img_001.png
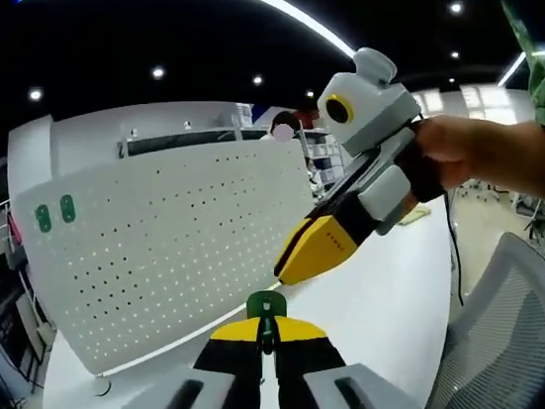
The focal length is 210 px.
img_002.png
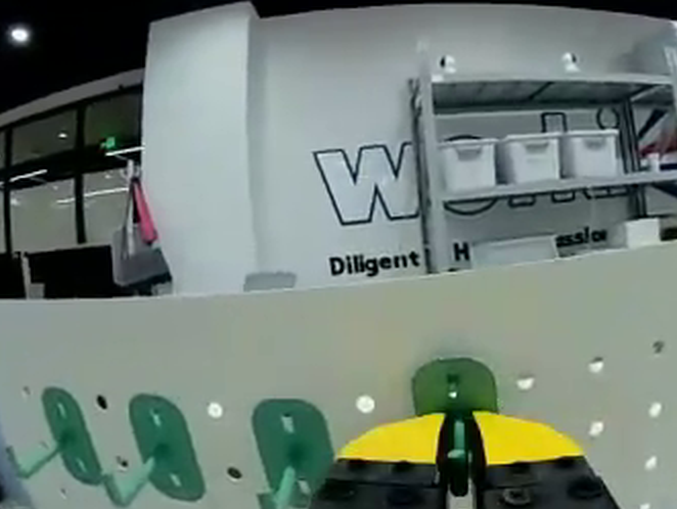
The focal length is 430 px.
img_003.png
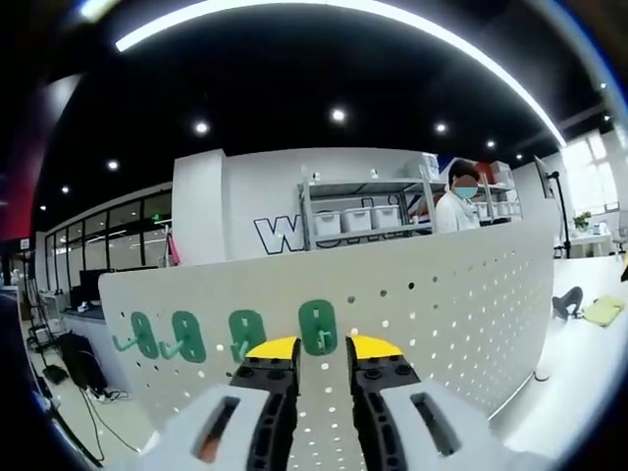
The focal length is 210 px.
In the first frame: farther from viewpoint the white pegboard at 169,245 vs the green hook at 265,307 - The white pegboard
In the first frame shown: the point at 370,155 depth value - 15.8 centimetres
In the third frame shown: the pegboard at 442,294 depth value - 15.7 centimetres
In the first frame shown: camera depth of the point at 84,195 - 23.7 centimetres
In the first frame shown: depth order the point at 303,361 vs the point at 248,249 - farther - The point at 248,249
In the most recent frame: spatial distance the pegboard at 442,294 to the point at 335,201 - 260.6 centimetres
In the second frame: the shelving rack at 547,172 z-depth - 189.6 centimetres
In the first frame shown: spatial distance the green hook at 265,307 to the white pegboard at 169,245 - 28.8 centimetres
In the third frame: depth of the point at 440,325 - 15.6 centimetres
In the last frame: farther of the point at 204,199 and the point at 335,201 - The point at 335,201
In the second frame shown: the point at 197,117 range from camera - 235.1 centimetres
